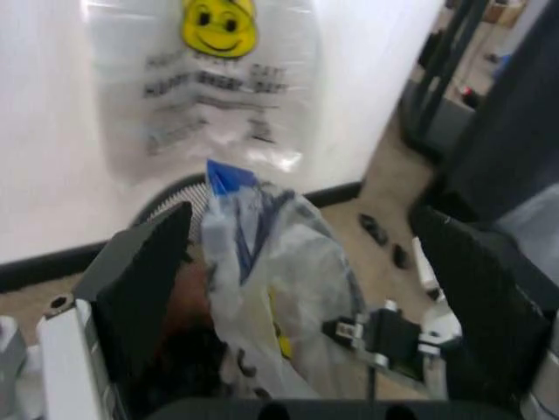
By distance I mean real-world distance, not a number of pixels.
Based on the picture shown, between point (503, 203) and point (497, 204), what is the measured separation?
0.039 ft

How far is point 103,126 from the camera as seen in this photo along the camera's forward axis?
34.2 centimetres

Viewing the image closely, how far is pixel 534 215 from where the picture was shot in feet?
1.987

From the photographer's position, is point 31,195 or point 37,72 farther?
point 31,195

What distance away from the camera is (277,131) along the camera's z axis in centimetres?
48.2

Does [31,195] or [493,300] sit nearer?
[493,300]

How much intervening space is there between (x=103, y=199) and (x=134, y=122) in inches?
6.44

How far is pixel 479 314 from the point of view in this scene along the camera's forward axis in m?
0.086

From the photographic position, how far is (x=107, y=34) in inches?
11.73

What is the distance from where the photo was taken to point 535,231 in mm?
605

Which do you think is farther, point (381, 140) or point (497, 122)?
point (381, 140)

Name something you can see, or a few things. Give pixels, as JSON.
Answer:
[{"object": "bag", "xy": [271, 290]}]

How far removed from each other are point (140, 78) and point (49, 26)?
0.099 m

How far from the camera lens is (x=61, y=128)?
37.7cm

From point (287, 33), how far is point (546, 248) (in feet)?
2.065

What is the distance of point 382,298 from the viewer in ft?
2.303

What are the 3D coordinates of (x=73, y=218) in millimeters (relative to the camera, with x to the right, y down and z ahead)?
(-336, 9, 461)

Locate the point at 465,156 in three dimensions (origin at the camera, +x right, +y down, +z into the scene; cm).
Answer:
(47.9, -10.5, 72.7)
